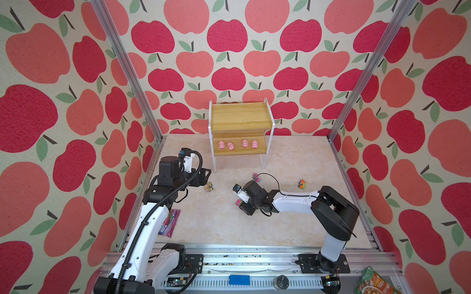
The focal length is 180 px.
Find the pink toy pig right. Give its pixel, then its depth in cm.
(221, 145), 94.3 cm
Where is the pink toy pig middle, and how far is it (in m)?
(231, 146), 0.936 m
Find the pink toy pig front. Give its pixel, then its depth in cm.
(254, 143), 95.0 cm
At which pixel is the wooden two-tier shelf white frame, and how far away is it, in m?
(236, 128), 0.802 m
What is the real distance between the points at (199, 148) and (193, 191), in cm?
31.2
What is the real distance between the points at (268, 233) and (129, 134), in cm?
84.8
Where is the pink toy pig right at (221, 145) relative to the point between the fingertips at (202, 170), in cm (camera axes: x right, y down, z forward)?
6.8, -11.9, 17.2
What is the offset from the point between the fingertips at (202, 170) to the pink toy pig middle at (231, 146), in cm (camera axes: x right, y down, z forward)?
11.8, -11.2, 16.5
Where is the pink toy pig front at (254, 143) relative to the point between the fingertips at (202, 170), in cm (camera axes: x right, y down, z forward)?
24.2, -12.6, 17.9
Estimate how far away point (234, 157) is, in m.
1.116
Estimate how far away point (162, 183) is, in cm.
56.7
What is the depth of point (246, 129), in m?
0.808
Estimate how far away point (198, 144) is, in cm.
119.4
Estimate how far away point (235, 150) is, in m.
0.950
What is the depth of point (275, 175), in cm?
103.9
